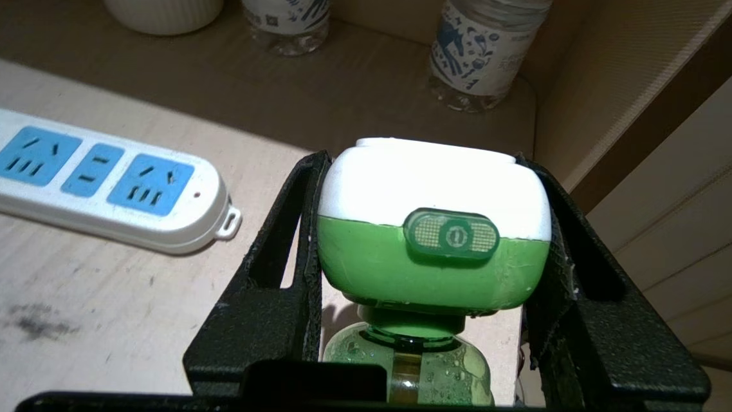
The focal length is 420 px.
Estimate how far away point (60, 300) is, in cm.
21.1
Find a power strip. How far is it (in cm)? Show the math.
Pixel: (119, 188)
Edge pixels: (89, 233), (112, 136)
Span in pixels = √((112 - 89)² + (233 - 136)²) = 100 px
Real span ≈ 5.6 cm
Depth = focal length × real span / span in pixels = 420 × 5.6 / 100 = 23.5 cm
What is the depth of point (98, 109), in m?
0.28
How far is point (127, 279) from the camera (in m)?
0.22
